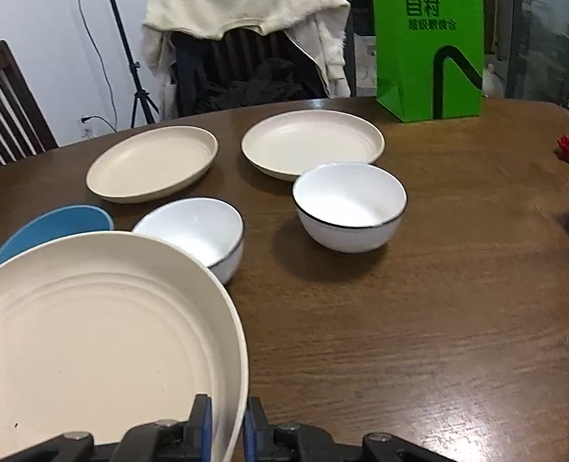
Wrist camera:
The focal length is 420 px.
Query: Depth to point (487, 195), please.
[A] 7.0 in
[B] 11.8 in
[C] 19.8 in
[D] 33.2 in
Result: [C]
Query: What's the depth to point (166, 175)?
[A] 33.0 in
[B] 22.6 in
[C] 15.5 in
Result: [B]
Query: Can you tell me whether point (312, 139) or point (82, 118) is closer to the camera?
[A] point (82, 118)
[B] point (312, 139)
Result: [B]
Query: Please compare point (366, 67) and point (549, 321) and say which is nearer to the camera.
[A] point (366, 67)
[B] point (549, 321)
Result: [B]
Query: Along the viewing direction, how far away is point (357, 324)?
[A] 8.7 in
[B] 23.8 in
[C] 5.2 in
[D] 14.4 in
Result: [D]
